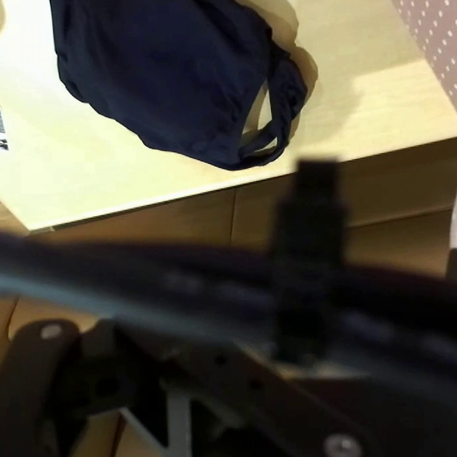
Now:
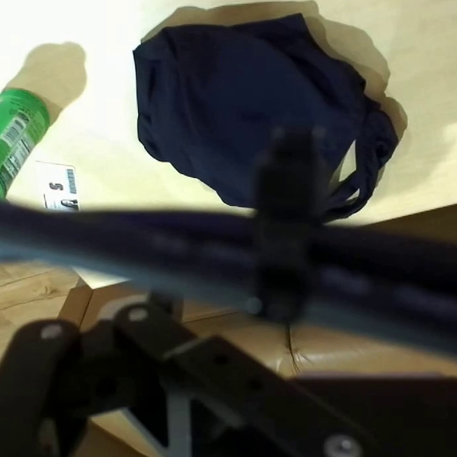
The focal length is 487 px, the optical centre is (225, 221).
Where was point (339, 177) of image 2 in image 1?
[257, 125]
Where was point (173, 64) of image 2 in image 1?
[83, 1]
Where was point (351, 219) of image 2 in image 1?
[270, 167]
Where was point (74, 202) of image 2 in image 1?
[3, 141]
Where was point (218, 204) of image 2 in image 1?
[140, 148]
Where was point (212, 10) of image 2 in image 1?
out of view
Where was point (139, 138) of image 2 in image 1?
[60, 77]
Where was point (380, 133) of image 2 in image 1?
[290, 82]
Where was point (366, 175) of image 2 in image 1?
[282, 124]
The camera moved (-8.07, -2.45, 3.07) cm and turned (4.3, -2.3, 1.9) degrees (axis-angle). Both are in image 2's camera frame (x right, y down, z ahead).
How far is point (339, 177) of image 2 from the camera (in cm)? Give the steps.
Match in image 1: (257, 125)
Lens distortion: small
With the camera's turn undone = (257, 125) rotated by (-4.3, 2.3, -1.9) degrees = (274, 161)
Shift in x = 274 − 339 = -65 px
Pixels from centre = 274 − 225 = 49 px
Depth = (focal length × move right − pixels from centre × move ahead) ÷ shift = (487 × (-8.07) − 49 × 3.07) ÷ (-65) = (-3930.09 − 150.43) ÷ (-65) = -4080.52 ÷ (-65) = 62.8 cm
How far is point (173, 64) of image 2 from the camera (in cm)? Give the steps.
Match in image 1: (83, 1)
Lens distortion: small
With the camera's turn undone = (83, 1) rotated by (-4.3, 2.3, -1.9) degrees = (102, 50)
Shift in x = 102 − 173 = -71 px
Pixels from centre = 102 − 225 = -123 px
Depth = (focal length × move right − pixels from centre × move ahead) ÷ shift = (487 × (-8.07) − (-123) × 3.07) ÷ (-71) = (-3930.09 − (-377.61)) ÷ (-71) = -3552.48 ÷ (-71) = 50.0 cm
